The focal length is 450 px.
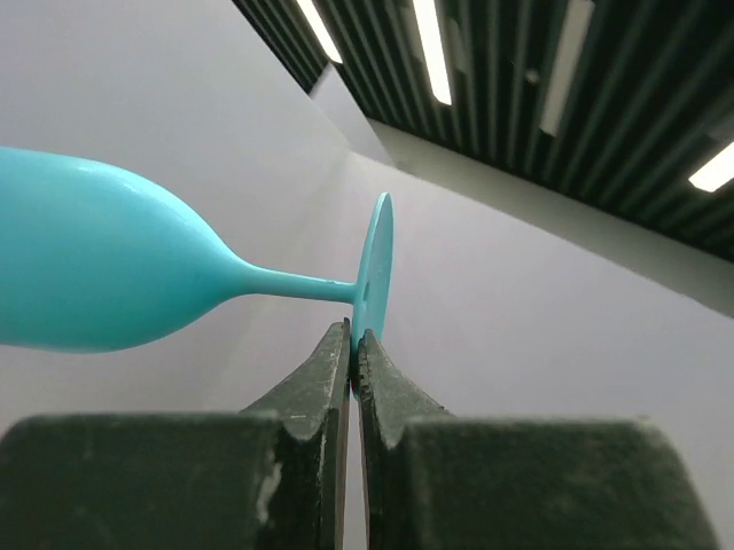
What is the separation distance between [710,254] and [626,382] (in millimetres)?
3347

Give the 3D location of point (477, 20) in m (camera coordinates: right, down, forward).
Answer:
(0.674, -1.465, 2.523)

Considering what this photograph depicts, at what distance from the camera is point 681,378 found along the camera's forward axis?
78.8 centimetres

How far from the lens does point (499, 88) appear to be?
9.767ft

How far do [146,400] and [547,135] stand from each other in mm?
3116

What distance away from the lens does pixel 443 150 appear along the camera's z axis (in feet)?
13.568

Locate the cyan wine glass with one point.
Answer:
[103, 281]

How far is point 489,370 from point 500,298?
0.475 feet

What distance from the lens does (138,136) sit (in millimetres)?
631

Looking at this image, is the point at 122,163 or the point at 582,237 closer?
the point at 122,163

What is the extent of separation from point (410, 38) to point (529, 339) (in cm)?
274.0

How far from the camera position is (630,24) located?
79.57 inches

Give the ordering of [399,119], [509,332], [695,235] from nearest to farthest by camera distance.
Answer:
[509,332], [695,235], [399,119]

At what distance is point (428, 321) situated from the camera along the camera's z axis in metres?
0.936

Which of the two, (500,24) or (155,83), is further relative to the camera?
(500,24)

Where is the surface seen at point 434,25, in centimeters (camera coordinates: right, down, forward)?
(46.1, -154.8, 273.1)

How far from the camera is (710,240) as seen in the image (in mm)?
3165

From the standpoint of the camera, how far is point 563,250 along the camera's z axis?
87.5 centimetres
